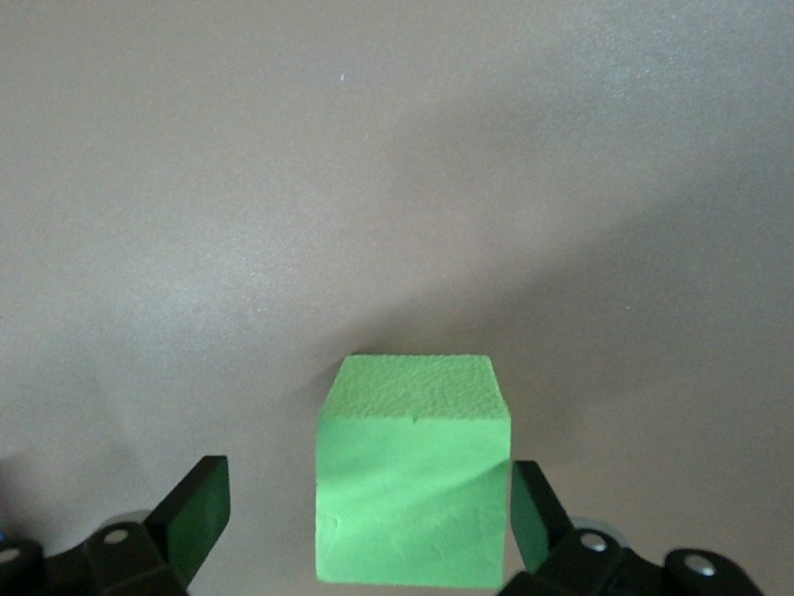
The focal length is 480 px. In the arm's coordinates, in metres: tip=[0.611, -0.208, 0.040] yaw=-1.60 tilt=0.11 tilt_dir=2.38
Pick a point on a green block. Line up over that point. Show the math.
Green block: at (414, 428)
Where the gripper would land: (370, 485)
Offset right in the image ≈ 0.016 m
Offset up in the image ≈ 0.027 m
Image right, in the arm's axes = (cos(yaw), sin(yaw)) = (cos(-1.60), sin(-1.60)) = (-0.029, -1.000)
Image up, in the arm's axes = (-sin(yaw), cos(yaw)) = (1.000, -0.029)
Move = offset right * image right + offset up * image up = 0.016 * (-0.029, -1.000) + 0.027 * (1.000, -0.029) = (0.027, -0.017) m
Target = tip + move = (0.611, -0.208) + (0.027, -0.017) = (0.638, -0.225) m
Length of the move = sqrt(0.027^2 + (-0.017)^2) = 0.032 m
Lined up already (within 0.02 m)? 0.032 >= 0.02, so no
